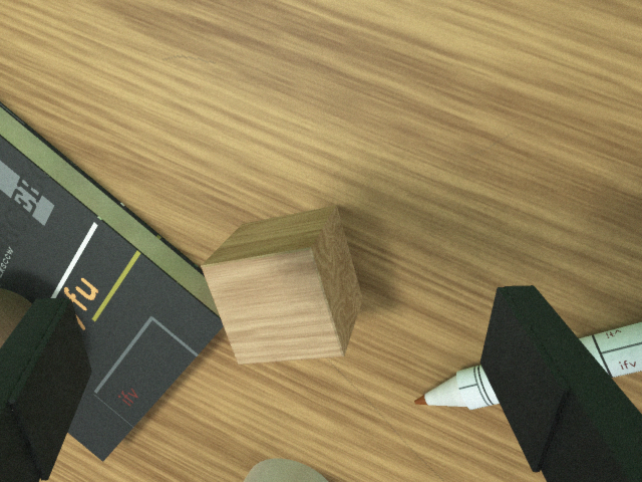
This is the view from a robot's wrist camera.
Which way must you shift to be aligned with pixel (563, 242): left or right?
right
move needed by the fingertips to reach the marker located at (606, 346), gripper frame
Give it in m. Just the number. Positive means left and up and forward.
-0.110, -0.048, 0.049
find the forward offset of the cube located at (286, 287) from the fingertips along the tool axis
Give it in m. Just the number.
0.056
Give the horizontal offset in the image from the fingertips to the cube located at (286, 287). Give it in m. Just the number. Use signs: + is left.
-0.003
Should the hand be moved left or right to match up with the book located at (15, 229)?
left
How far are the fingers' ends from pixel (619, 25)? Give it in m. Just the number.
0.132
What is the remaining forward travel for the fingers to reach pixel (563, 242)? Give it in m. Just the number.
0.069
